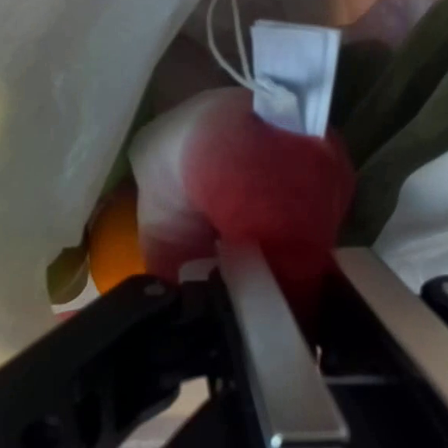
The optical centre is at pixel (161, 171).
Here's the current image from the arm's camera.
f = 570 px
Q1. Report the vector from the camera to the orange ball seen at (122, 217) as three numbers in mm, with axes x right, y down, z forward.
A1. -13, 15, 187

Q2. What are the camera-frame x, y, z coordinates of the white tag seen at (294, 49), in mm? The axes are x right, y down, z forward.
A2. 30, -27, 126

